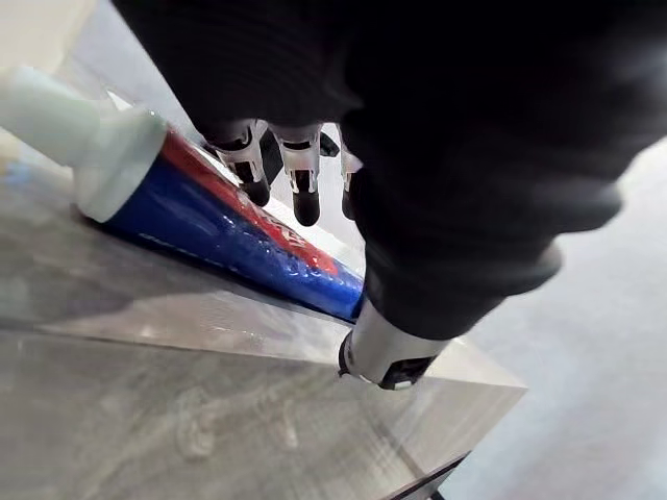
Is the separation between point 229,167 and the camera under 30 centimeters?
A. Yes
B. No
A.
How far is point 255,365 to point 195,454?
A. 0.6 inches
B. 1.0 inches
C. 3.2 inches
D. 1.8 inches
B.
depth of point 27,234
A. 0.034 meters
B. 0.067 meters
B.
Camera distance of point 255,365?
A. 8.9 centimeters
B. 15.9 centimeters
A.
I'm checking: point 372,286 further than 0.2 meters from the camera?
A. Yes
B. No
B.
